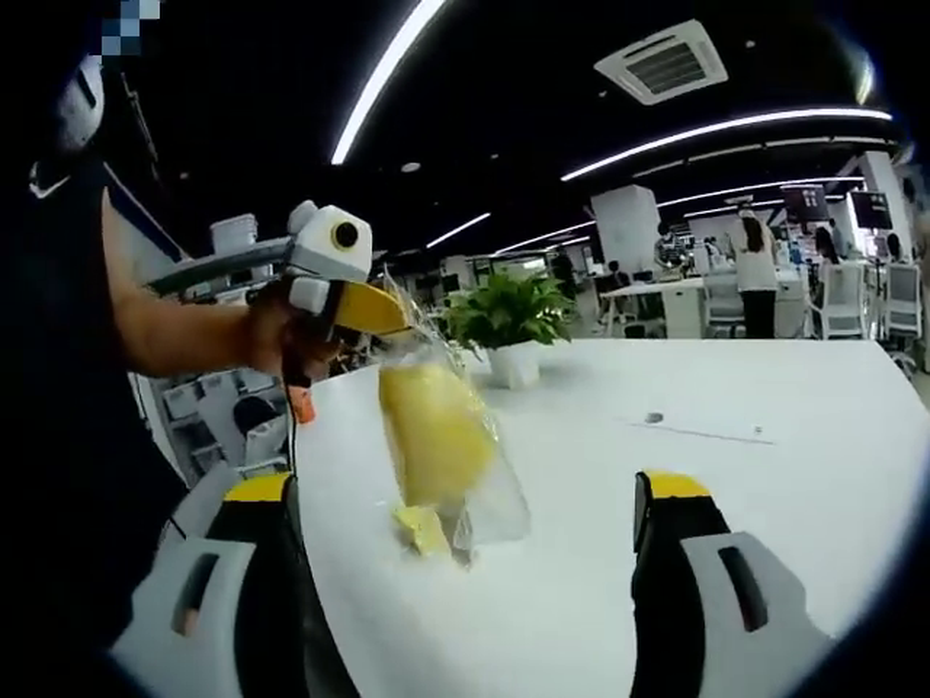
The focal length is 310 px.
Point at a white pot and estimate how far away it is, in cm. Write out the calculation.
Position in the image: (515, 364)
Opposite edges: (492, 371), (538, 362)
Span in pixels = √((538 - 492)² + (371 - 362)²) = 47 px
Physical span ≈ 13.4 cm
Distance = focal length × physical span / span in pixels = 310 × 13.4 / 47 = 88.4 cm
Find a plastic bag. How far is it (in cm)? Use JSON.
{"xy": [454, 471], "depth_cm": 13.4}
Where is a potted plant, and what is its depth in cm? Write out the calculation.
Position in the image: (512, 316)
Opposite edges: (487, 348), (551, 280)
Span in pixels = √((551 - 487)² + (348 - 280)²) = 93 px
Physical span ≈ 26.4 cm
Distance = focal length × physical span / span in pixels = 310 × 26.4 / 93 = 88.0 cm
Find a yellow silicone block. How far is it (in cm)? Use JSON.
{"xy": [443, 444], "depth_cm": 13.4}
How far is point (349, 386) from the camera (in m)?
1.379
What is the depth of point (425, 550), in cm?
31.5
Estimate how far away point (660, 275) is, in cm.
359.5
